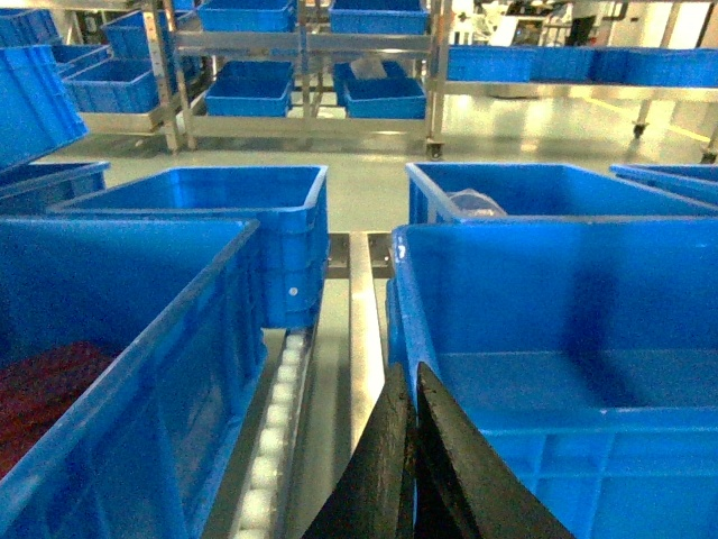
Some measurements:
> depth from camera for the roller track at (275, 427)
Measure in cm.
about 44.2 centimetres
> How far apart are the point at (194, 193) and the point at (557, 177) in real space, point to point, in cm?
about 75.6 centimetres
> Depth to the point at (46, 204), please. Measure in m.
about 0.749 metres
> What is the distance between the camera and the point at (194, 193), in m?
about 0.936 metres
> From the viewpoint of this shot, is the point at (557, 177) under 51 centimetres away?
nope
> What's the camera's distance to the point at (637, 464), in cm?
about 19.8 centimetres
